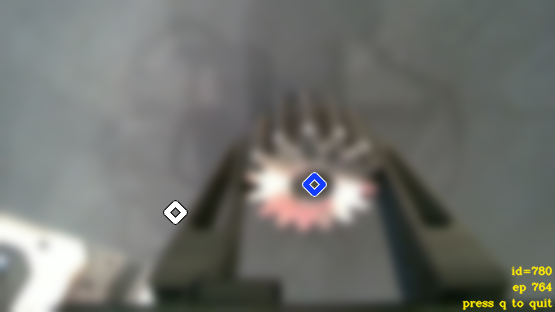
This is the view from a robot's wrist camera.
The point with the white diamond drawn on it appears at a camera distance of 17.5 cm.
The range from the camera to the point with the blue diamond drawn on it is 10.7 cm.
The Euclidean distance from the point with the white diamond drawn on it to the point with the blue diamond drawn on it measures 10.7 cm.
